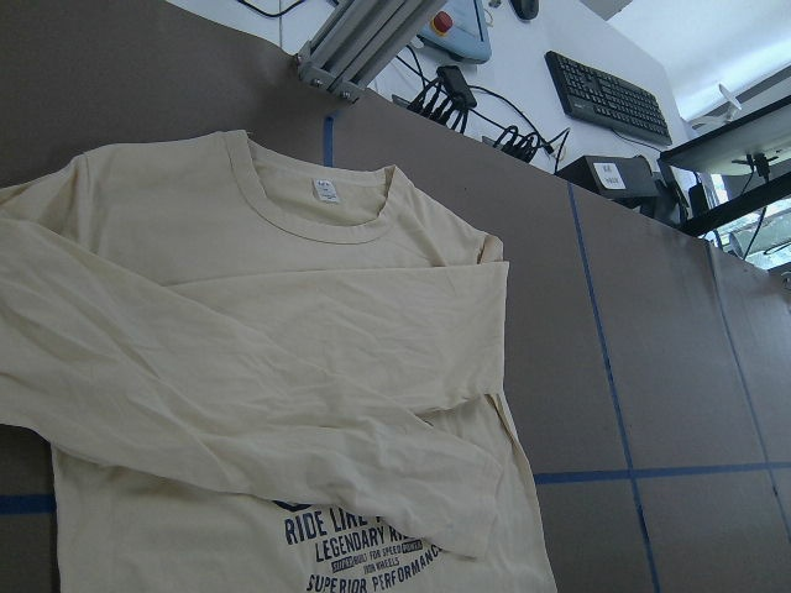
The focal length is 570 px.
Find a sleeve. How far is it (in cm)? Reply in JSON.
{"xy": [125, 371], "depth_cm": 35.8}
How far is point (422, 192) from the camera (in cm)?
60.8
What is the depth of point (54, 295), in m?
0.35
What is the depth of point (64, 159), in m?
0.39
